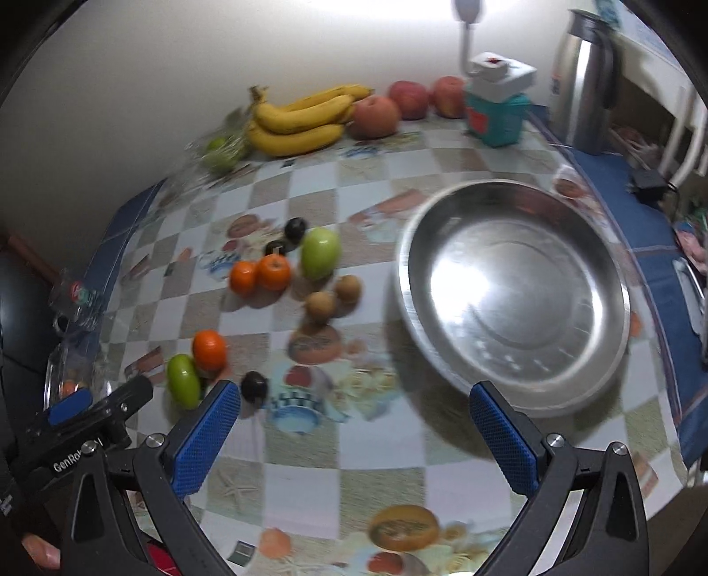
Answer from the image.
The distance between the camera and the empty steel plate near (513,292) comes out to 22 cm.
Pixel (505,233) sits 24 cm from the camera.
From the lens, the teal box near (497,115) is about 26 cm away.
